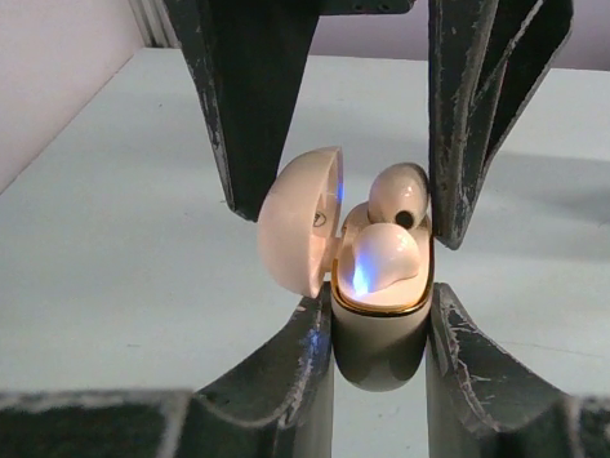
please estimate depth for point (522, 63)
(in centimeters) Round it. 15
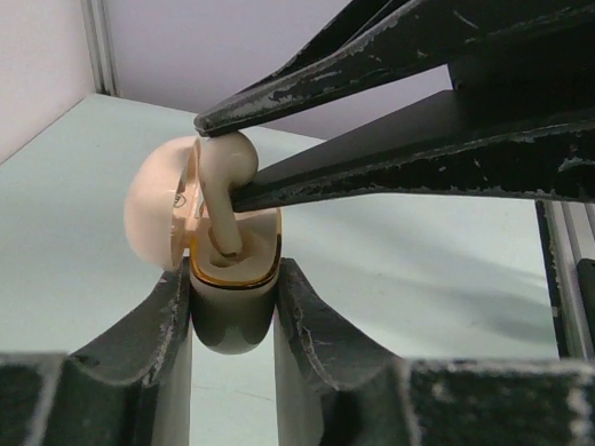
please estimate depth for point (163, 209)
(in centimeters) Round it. 11
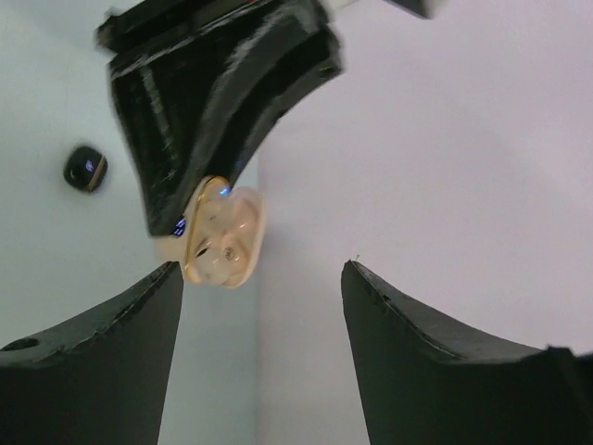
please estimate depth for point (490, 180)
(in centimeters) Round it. 61
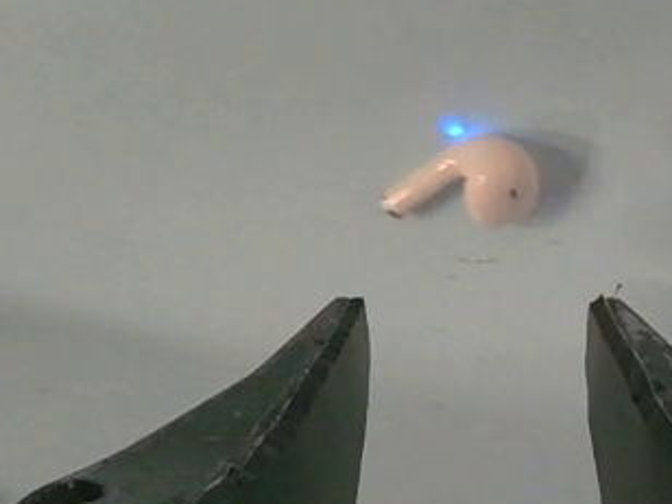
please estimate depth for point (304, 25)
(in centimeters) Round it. 18
